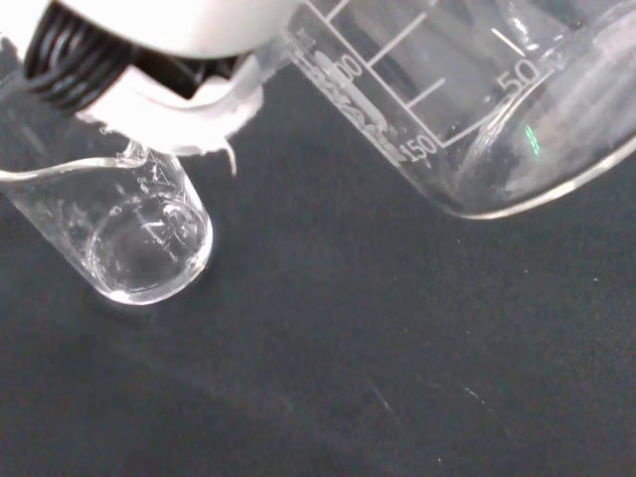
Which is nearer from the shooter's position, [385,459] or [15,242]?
[385,459]

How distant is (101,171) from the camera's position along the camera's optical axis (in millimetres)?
232

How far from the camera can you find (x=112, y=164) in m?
0.233

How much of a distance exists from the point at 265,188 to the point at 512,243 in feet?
0.412

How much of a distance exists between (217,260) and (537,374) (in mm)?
152

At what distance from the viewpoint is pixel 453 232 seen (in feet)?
0.931

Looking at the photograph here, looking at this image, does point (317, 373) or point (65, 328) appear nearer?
point (317, 373)

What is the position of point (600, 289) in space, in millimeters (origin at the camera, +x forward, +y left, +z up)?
(257, -117, -21)

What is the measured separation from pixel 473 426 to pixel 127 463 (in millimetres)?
138

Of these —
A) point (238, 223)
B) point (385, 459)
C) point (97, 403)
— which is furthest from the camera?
point (238, 223)

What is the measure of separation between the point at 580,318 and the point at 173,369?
0.173 m

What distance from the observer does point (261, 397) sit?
25.3 centimetres

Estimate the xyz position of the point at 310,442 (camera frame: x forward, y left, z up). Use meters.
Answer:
(0.240, 0.004, -0.080)

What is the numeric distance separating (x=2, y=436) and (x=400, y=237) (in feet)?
0.641

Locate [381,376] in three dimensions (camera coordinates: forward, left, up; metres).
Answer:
(0.250, -0.025, -0.056)

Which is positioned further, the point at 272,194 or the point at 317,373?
the point at 272,194

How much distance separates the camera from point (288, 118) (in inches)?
13.47

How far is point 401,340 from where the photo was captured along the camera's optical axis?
258 mm

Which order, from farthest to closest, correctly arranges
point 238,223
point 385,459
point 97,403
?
point 238,223, point 97,403, point 385,459

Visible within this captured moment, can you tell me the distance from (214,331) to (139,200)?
6.8cm

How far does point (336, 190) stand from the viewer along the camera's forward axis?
1.012 ft

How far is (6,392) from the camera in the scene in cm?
27.3

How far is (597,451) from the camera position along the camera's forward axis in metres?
0.222
